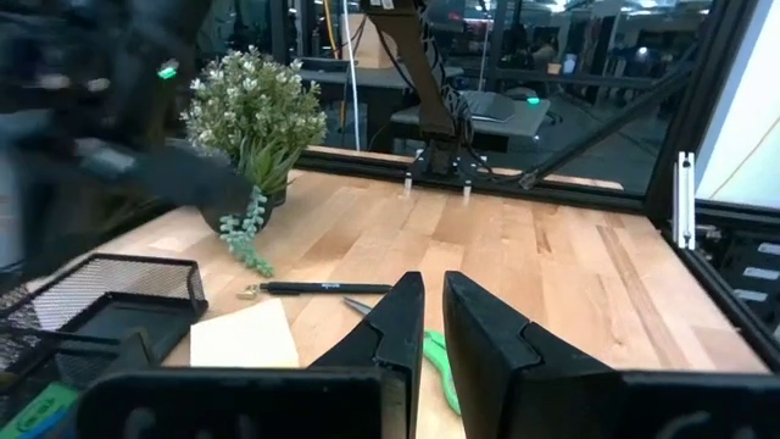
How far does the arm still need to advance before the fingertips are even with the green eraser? About 10.9 cm.
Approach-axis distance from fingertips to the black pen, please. About 26.6 cm.
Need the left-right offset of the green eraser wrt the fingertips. Left: 23.8 cm.
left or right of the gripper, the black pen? Left.
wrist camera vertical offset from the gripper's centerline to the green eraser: Down: 14.7 cm.
